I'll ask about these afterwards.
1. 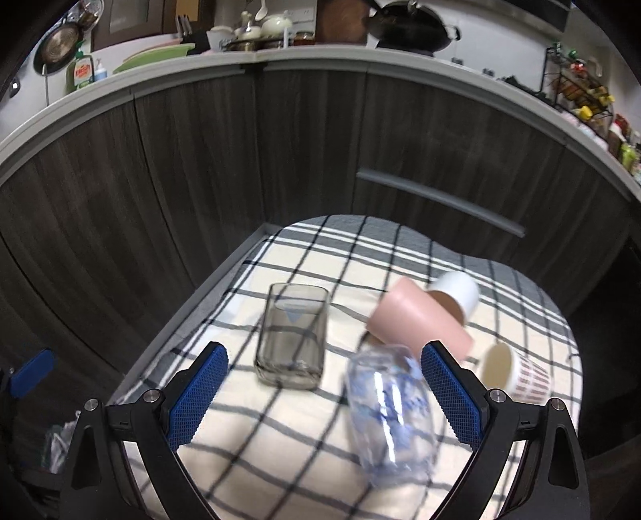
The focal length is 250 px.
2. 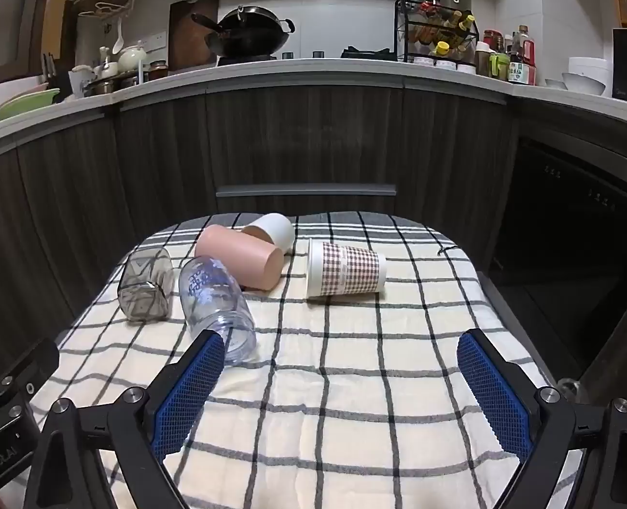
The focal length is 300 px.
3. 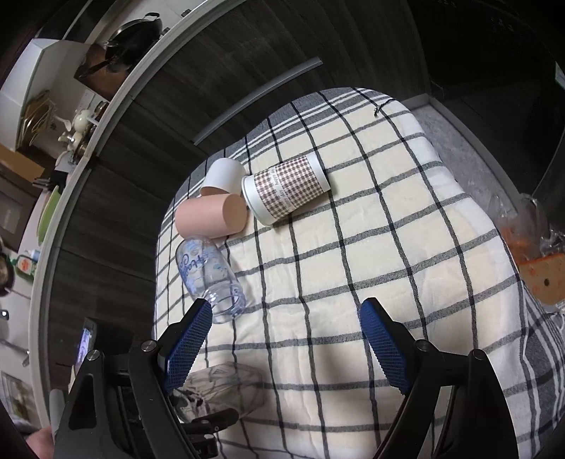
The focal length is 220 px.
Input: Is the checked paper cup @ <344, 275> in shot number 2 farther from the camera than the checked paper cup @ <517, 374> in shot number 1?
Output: yes
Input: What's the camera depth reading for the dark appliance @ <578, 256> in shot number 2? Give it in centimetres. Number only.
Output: 50.6
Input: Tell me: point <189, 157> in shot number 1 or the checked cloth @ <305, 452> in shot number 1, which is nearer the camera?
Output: checked cloth @ <305, 452> in shot number 1
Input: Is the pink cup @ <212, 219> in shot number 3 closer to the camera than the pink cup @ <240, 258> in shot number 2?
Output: yes
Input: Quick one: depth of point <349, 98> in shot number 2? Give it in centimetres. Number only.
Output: 75.7
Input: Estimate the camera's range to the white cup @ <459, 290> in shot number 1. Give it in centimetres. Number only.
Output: 24.4
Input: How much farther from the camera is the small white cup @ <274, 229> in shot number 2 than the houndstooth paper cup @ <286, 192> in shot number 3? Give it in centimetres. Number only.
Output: 16.7
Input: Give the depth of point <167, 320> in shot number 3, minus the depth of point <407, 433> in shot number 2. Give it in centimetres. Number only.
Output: 15.0
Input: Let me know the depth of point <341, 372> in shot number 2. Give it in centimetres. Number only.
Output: 26.7
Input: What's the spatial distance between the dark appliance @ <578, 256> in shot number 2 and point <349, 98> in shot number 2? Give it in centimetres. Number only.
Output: 74.5
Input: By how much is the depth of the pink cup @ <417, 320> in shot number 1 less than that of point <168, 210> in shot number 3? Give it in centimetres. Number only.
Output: 28.4
